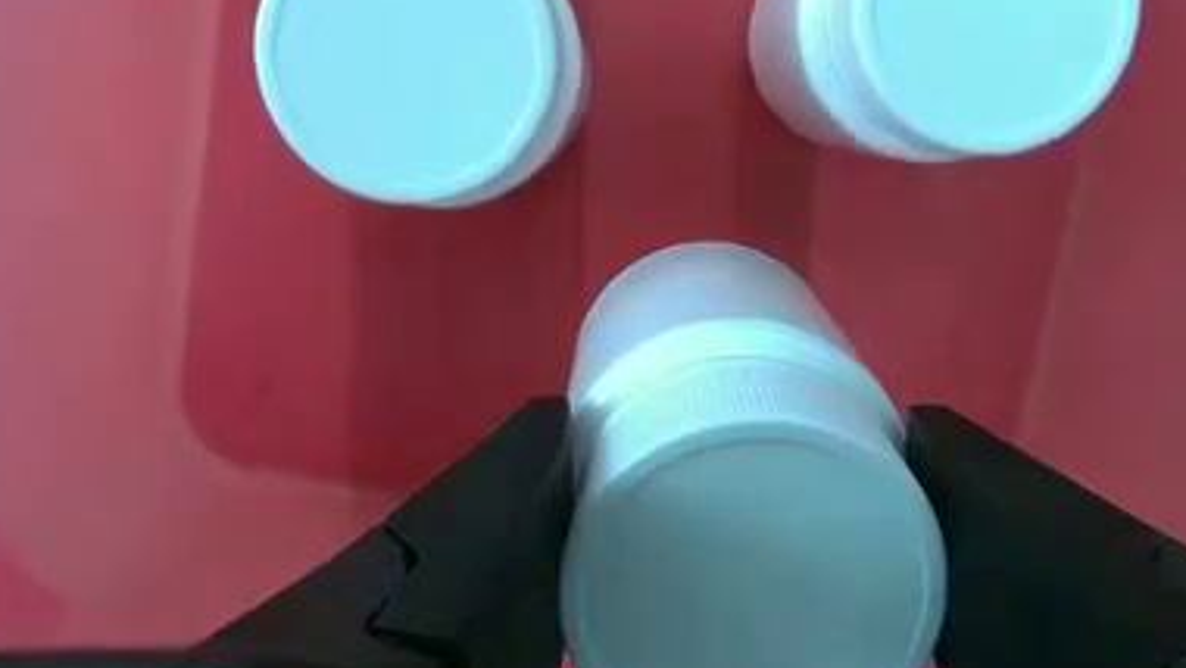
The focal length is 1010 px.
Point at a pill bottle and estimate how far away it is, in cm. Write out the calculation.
Pixel: (747, 532)
Edges: (575, 505), (931, 505)
Size in pixels = 931 - 575 = 356 px
Physical size ~ 3.3 cm
Depth = focal length * physical size / size in pixels = 1010 * 3.3 / 356 = 9.4 cm
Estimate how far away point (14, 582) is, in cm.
19.6
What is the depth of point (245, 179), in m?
0.186
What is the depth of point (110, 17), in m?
0.182
